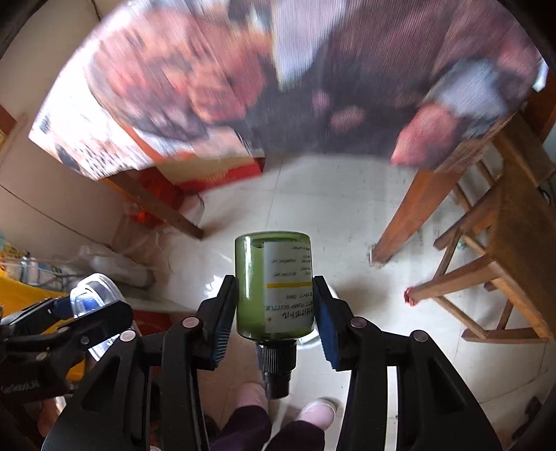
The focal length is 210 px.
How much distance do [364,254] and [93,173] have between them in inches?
30.58

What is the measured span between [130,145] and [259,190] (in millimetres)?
634

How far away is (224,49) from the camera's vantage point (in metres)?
0.105

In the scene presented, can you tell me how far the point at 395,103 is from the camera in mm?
117

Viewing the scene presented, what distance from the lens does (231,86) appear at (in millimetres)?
137

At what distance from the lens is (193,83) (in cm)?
13.6

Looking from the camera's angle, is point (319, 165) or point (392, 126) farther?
point (319, 165)

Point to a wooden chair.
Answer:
[504,243]

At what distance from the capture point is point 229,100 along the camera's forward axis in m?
0.152

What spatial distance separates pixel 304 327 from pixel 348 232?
2.123 feet

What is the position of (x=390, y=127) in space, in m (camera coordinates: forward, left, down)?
(0.140, -0.096, -0.083)

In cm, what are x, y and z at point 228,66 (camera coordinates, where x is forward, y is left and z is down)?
(11.9, 3.1, -11.7)

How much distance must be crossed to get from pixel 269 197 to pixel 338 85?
2.311 feet

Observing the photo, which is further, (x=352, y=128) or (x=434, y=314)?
(x=434, y=314)

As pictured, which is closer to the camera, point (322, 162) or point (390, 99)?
point (390, 99)

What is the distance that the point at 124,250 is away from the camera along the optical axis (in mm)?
863

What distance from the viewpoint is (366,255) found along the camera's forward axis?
647 mm

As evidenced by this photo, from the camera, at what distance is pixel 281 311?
0.090 m
